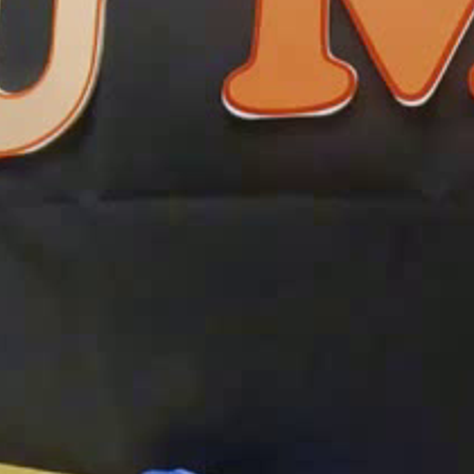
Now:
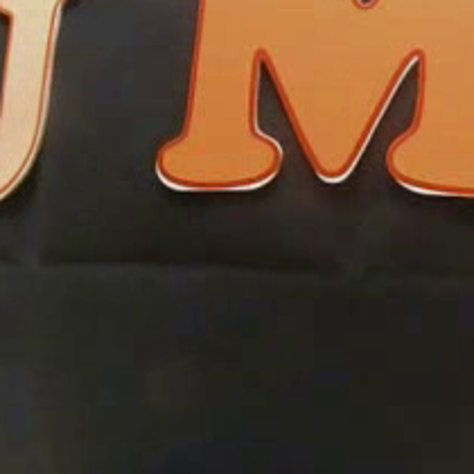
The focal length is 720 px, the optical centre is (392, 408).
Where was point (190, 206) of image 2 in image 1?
[260, 135]
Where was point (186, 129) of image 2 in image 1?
[253, 56]
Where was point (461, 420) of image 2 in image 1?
out of view
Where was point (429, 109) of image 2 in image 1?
out of view
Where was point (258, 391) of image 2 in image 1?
[336, 327]
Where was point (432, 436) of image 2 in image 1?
out of view
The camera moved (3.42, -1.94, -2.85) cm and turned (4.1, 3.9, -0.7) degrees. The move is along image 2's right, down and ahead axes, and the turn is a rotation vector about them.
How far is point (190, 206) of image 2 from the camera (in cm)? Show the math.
In image 1: (260, 135)
Lens distortion: too large to triangulate
Estimated depth ≈ 64.3 cm
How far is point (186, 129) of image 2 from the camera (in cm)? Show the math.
In image 1: (253, 56)
Lens distortion: too large to triangulate
Estimated depth ≈ 62.2 cm
